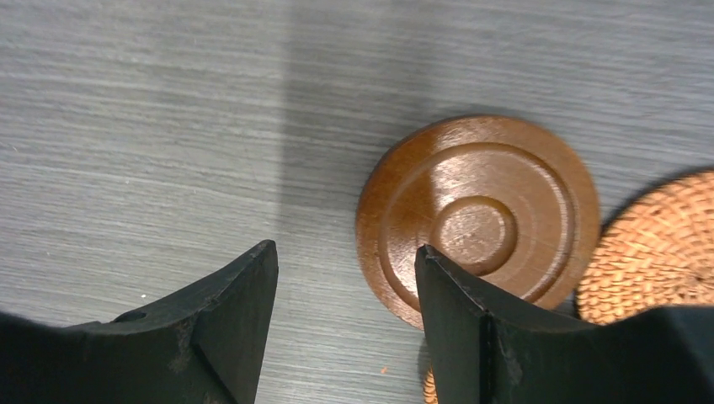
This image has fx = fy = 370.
<question>What is the projected distance from the fingertips to the woven disc at (649, 252) along the approach direction? No need to be exact.</question>
<answer>Moving straight along its axis, the tool tip reaches the level of the woven disc at (649, 252) after 10 mm.</answer>
<question>What distance lies between the ringed coaster at (480, 219) and the tips of the gripper? No need to be exact.</question>
<answer>Measured at the fingertips, my distance to the ringed coaster at (480, 219) is 67 mm.</answer>
<question>Please say if the woven disc at (649, 252) is on the left or right of the tool.</question>
<answer>Relative to the end effector, the woven disc at (649, 252) falls on the right.</answer>
